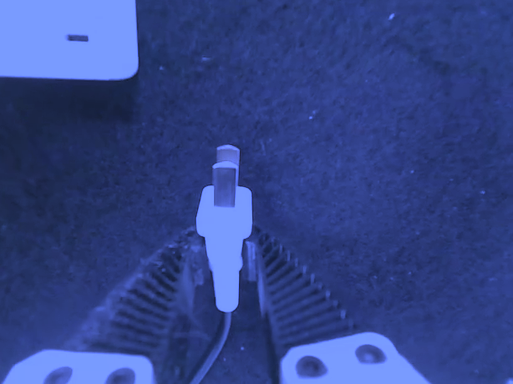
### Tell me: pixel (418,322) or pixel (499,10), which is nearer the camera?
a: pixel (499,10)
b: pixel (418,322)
a

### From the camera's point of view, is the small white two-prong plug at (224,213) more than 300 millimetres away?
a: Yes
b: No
b

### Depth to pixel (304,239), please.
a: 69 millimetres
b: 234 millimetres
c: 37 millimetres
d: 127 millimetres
d

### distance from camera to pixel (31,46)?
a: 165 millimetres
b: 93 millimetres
b

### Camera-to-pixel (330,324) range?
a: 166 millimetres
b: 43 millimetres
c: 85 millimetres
c

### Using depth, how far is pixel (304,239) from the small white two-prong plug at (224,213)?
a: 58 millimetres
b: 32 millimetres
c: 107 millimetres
b

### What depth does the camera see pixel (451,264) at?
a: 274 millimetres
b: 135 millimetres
b

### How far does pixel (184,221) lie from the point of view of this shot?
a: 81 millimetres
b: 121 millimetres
b

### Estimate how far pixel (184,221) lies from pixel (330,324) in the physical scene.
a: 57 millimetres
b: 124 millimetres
a

